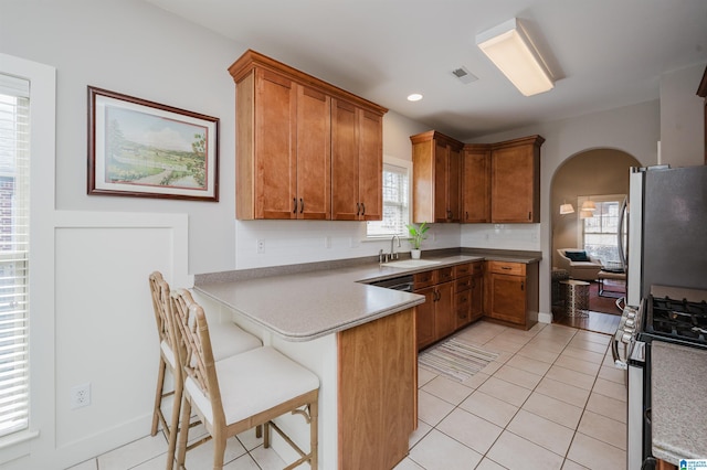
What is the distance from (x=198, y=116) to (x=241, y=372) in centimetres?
171

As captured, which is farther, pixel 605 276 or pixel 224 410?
pixel 605 276

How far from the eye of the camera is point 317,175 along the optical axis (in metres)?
2.51

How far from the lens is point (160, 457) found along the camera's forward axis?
179cm

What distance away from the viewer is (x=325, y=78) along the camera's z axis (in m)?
2.96

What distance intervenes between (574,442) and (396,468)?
115 cm

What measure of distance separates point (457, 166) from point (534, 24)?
7.21 feet

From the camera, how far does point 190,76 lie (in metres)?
2.13

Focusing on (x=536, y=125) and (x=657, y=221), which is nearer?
(x=657, y=221)

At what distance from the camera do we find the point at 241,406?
1.20 m

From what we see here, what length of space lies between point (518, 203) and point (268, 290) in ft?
11.8

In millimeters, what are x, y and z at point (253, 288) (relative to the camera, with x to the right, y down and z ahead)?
(-676, 362, 2096)

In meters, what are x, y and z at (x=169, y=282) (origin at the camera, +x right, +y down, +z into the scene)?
(-1.22, 0.32, 2.05)

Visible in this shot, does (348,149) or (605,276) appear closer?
(348,149)

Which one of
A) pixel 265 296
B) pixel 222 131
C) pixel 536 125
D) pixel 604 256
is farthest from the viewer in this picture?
pixel 604 256

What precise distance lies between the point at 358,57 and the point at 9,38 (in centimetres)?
210

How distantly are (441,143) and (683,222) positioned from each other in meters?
2.51

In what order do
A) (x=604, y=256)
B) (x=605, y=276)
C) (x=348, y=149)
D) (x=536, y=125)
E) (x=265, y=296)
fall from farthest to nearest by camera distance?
1. (x=604, y=256)
2. (x=605, y=276)
3. (x=536, y=125)
4. (x=348, y=149)
5. (x=265, y=296)

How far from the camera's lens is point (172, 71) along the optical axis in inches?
81.1

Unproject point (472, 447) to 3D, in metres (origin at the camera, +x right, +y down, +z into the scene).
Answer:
(0.72, 1.28, 1.87)

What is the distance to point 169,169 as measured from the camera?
203 centimetres

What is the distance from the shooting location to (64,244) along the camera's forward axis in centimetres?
170

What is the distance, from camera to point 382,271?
287 cm
